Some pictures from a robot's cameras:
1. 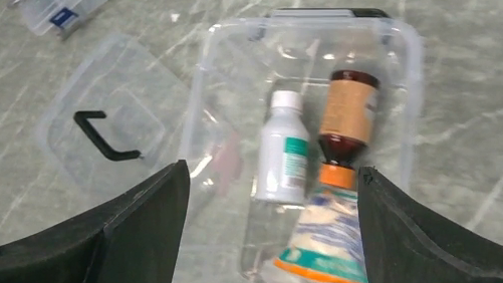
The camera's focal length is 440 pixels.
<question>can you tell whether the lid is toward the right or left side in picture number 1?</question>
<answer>left</answer>
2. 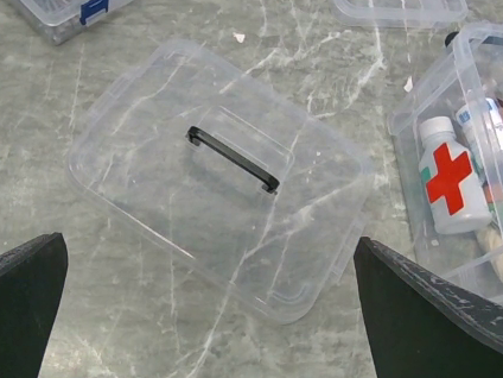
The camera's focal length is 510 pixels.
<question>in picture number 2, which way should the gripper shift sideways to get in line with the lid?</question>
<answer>left</answer>
